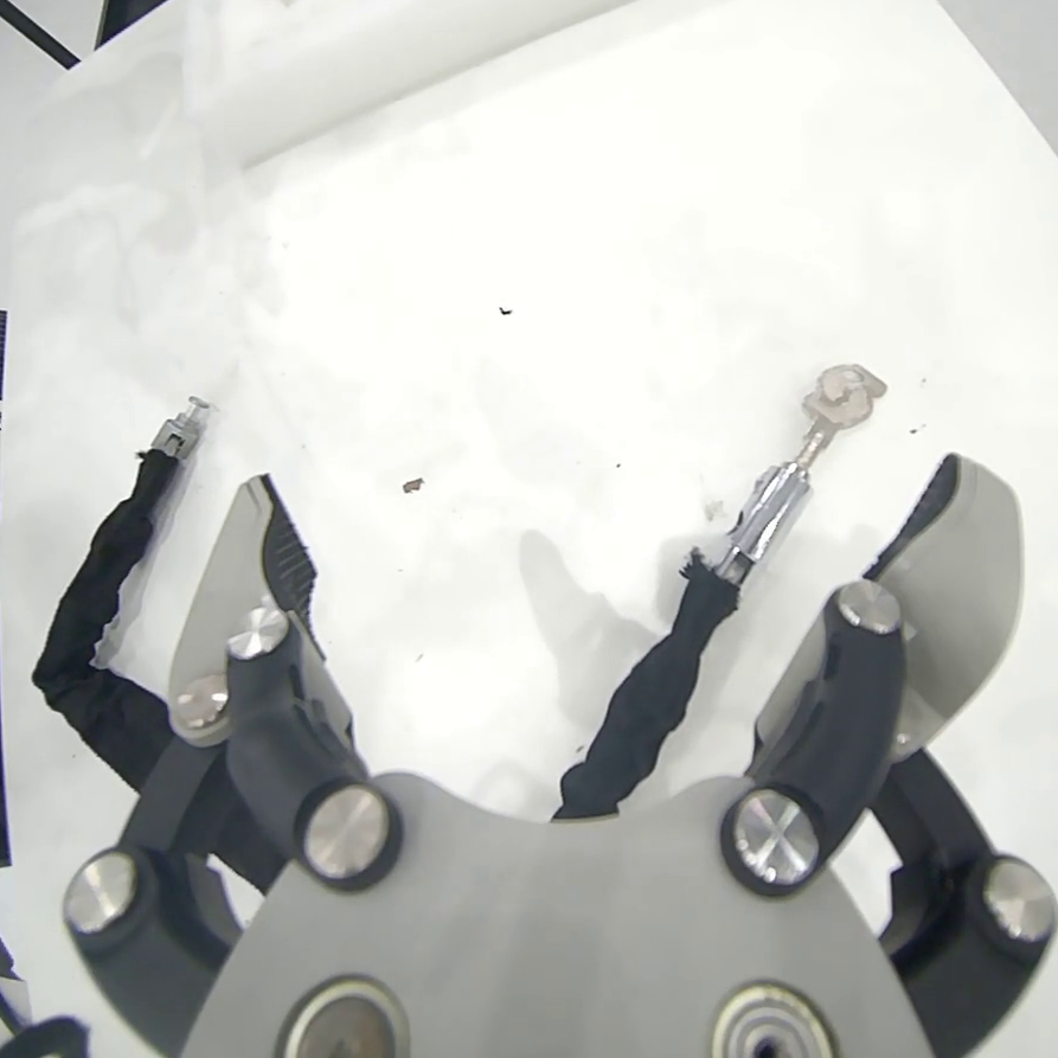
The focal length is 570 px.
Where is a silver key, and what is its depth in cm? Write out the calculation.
Location: (847, 391)
Endpoints: (798, 464), (863, 369)
Span in pixels = √((863 − 798)² + (464 − 369)²) = 115 px
True span ≈ 4.7 cm
Depth = focal length × true span / span in pixels = 570 × 4.7 / 115 = 23.3 cm
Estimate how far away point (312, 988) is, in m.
0.047
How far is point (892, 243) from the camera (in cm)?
22.7
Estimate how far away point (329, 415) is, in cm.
28.6
